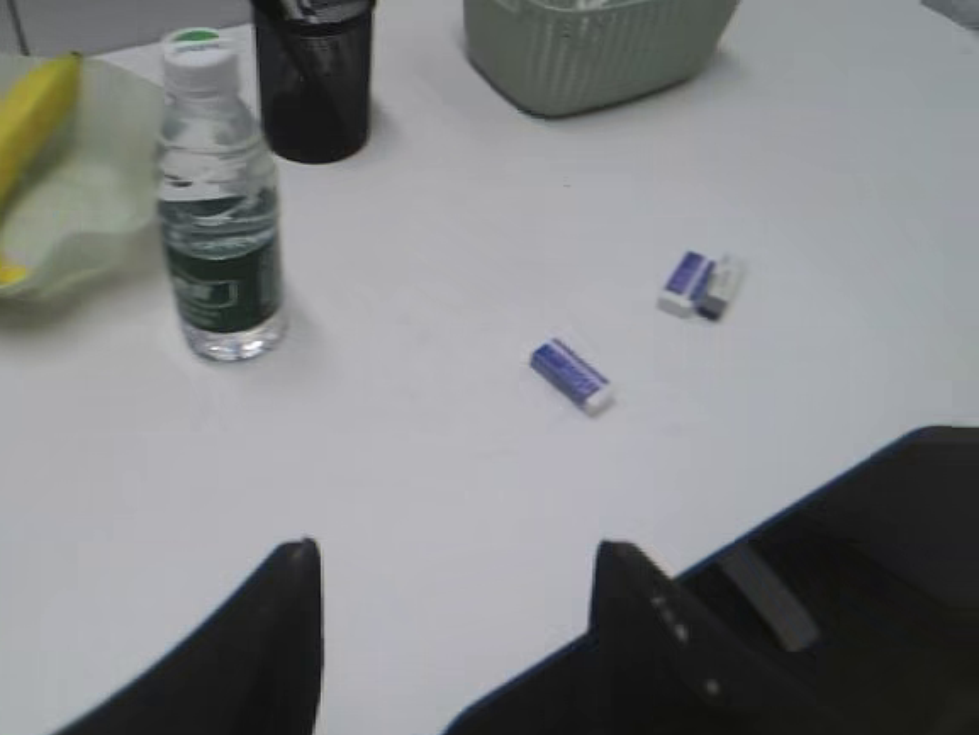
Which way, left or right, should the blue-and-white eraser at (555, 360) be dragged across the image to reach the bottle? Left
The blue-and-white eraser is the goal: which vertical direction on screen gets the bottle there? Down
